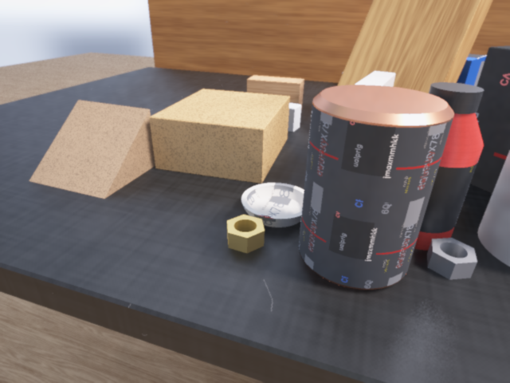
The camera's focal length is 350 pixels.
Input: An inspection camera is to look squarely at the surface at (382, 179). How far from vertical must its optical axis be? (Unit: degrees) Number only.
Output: 90
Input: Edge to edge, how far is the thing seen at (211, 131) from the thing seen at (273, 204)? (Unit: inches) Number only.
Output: 0.8
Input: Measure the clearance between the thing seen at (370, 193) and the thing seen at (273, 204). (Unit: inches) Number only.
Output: 0.3
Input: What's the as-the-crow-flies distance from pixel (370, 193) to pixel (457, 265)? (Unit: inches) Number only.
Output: 3.6
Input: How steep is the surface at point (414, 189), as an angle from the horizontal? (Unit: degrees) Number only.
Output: 90
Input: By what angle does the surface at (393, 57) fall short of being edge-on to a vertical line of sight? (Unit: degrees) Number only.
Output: 32
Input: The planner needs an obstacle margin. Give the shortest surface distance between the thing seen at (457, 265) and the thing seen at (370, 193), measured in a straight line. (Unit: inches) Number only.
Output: 0.5
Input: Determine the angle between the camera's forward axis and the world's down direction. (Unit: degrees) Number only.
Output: 61
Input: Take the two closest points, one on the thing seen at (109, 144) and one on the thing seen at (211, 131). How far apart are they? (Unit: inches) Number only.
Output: 0.2
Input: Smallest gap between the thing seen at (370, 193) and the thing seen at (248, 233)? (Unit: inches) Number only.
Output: 1.0
